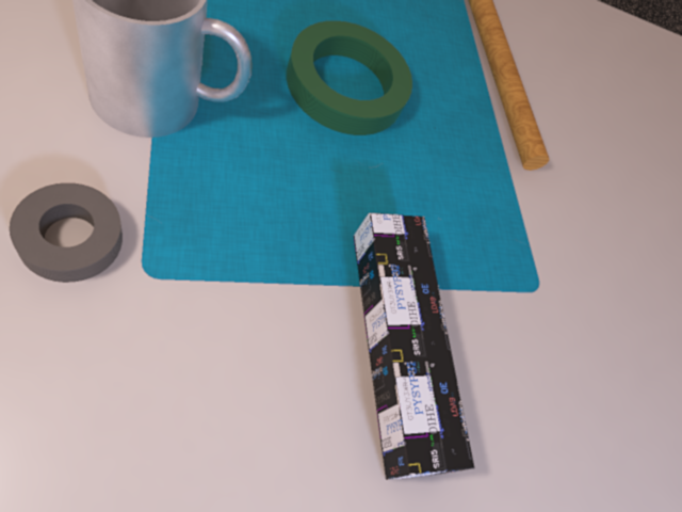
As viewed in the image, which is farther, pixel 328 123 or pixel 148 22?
pixel 328 123

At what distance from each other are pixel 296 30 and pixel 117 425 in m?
0.382

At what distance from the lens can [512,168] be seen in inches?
20.15

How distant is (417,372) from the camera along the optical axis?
343 mm

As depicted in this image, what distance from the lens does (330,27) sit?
486 millimetres

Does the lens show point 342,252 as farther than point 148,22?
Yes

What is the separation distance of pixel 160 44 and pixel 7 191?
0.146m

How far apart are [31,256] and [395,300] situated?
0.766ft

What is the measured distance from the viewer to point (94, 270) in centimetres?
34.1

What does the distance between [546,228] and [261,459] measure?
327 millimetres

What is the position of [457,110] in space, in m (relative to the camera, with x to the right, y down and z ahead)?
(0.116, -0.145, 0.524)

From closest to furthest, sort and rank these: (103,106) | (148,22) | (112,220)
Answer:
1. (148,22)
2. (112,220)
3. (103,106)

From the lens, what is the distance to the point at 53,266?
12.77 inches

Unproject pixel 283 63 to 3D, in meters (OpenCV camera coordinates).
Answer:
(-0.052, -0.176, 0.481)

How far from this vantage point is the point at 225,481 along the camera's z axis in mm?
318

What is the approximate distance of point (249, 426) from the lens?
0.336 meters

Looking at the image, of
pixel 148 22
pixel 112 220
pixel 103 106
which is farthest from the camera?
pixel 103 106

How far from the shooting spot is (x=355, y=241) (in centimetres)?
41.5

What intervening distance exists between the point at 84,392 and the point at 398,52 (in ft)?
1.278

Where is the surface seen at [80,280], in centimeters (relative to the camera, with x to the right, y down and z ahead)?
(-17.0, 1.6, 34.3)

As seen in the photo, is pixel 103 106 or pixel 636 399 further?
pixel 636 399

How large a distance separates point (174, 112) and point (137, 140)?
37 millimetres

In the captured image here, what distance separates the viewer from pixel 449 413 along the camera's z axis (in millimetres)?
337
